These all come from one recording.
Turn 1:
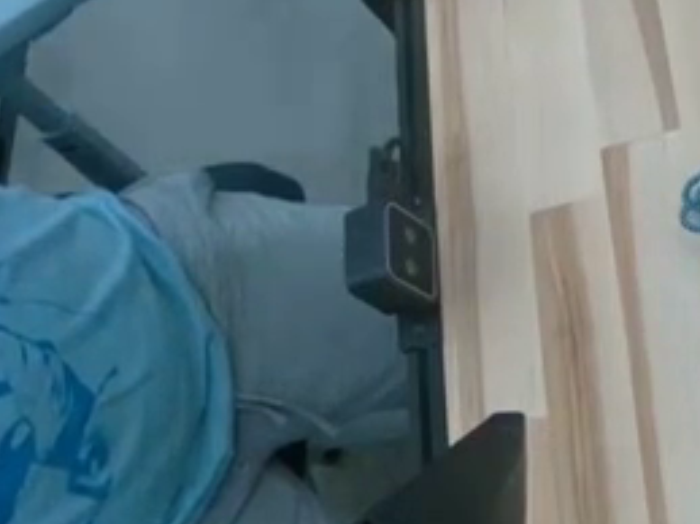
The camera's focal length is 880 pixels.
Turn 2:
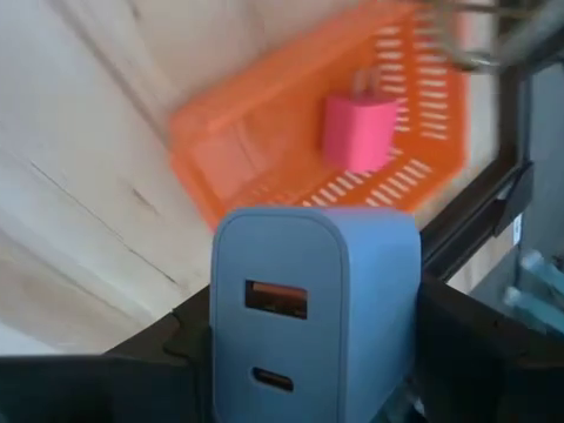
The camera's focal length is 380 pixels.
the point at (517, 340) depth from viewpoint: 2.5 inches
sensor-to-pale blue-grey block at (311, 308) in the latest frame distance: 2.6 inches
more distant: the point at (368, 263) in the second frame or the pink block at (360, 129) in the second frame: the pink block at (360, 129) in the second frame
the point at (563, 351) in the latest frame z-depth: 2.4 inches
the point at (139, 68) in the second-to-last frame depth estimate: 81.1 inches
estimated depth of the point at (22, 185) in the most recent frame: 6.2 inches
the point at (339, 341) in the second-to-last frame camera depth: 23.4 inches
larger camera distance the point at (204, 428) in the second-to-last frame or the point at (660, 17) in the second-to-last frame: the point at (204, 428) in the second-to-last frame
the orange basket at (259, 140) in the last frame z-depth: 8.2 inches
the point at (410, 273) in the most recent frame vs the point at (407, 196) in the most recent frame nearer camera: the point at (410, 273) in the most recent frame
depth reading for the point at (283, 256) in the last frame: 2.6 inches
